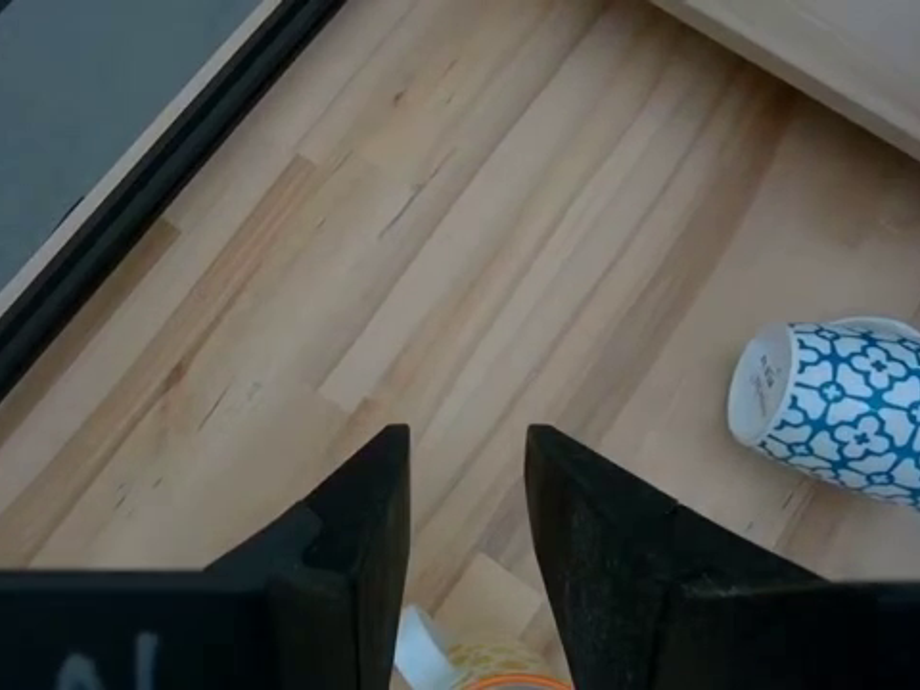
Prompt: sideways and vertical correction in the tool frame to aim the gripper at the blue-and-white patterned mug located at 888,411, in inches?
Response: right 7.6 in and down 2.4 in

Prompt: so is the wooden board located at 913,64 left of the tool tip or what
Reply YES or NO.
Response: NO

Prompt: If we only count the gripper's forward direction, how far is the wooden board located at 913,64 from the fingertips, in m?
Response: 0.275 m

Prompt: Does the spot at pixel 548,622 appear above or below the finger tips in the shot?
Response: below

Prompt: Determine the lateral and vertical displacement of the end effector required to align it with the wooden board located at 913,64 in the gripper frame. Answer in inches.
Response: right 10.2 in and up 3.5 in

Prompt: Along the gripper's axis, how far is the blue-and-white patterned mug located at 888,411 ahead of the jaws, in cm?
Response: 14.8 cm

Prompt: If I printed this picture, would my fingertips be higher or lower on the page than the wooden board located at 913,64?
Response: lower

